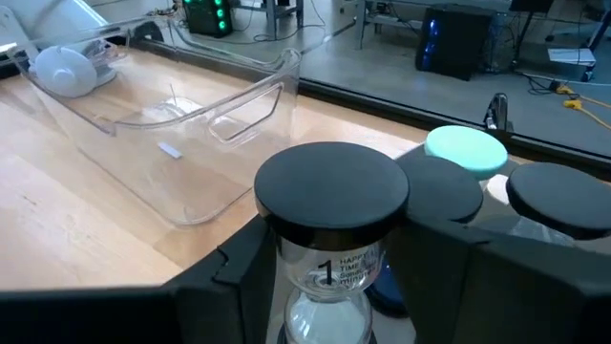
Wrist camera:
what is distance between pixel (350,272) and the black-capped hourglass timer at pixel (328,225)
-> 2.0cm.
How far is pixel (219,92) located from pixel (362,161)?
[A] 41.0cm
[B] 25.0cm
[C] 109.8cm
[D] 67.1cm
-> A
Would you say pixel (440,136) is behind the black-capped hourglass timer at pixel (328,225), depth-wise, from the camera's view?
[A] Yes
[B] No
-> A
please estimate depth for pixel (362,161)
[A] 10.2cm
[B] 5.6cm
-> A
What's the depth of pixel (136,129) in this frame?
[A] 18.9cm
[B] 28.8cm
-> A
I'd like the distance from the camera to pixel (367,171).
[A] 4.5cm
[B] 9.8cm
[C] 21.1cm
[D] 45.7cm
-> B
